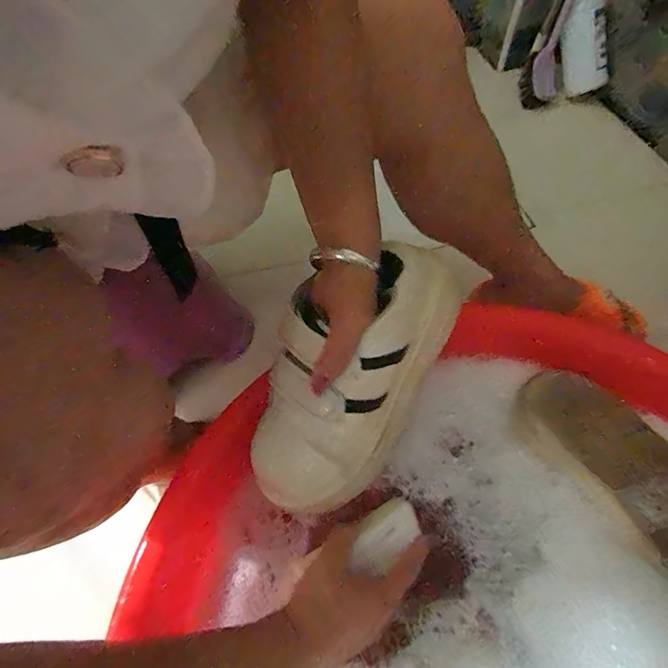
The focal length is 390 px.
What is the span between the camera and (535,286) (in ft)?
1.370

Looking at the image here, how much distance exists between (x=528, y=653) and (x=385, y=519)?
139 millimetres

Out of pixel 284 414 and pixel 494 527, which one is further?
pixel 494 527

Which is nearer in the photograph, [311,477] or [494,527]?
[311,477]

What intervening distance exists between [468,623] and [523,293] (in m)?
0.310

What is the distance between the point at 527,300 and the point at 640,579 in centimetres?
25.6

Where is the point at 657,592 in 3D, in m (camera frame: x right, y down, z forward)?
(0.251, 0.201, 0.299)

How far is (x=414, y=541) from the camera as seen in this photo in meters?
0.343

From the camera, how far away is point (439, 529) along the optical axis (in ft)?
1.140

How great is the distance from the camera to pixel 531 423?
1.246ft

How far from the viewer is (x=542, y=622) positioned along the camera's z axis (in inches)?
12.04

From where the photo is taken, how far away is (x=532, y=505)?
1.154 feet

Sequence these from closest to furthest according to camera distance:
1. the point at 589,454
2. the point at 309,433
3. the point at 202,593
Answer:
the point at 309,433
the point at 202,593
the point at 589,454

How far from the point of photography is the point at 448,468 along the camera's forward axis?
0.373 metres

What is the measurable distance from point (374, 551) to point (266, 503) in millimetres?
106

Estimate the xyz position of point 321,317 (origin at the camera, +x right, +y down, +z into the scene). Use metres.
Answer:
(-0.009, -0.012, 0.284)

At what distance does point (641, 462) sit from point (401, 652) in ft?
0.853

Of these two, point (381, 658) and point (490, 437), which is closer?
point (381, 658)

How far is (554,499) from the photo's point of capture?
1.149 feet

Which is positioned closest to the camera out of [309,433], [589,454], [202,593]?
[309,433]

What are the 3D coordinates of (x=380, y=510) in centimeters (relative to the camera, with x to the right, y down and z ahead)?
(4.2, 16.1, 35.2)

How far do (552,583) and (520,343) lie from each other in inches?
8.47

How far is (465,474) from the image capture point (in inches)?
14.58
